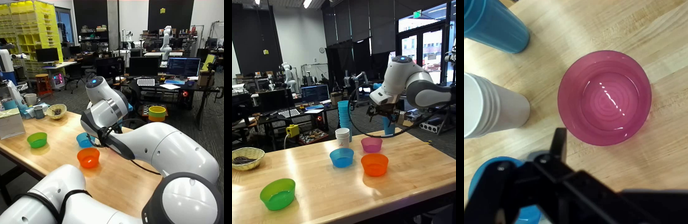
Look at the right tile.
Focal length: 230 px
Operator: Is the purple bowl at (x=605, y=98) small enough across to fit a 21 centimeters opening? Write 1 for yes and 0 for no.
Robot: 1
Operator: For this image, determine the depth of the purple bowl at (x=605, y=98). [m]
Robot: Depth: 0.322 meters.
